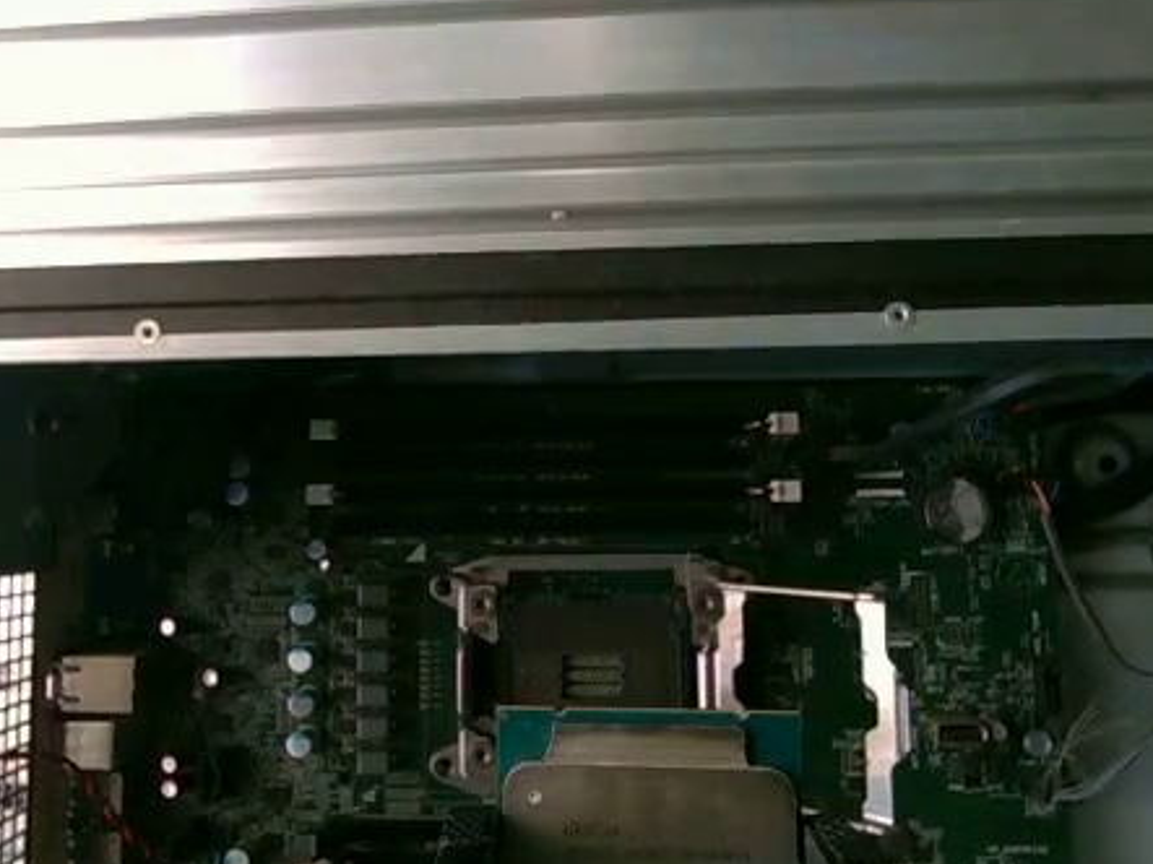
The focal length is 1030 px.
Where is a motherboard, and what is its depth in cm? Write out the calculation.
Location: (350, 571)
Opposite edges: (136, 668), (1057, 681)
Apparent span = sqrt((1057 - 136)^2 + (681 - 668)^2) = 921 px
True span ≈ 28.1 cm
Depth = focal length * true span / apparent span = 1030 * 28.1 / 921 = 31.4 cm
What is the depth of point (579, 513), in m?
0.33
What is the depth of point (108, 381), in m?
0.29
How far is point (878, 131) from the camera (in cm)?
35.8
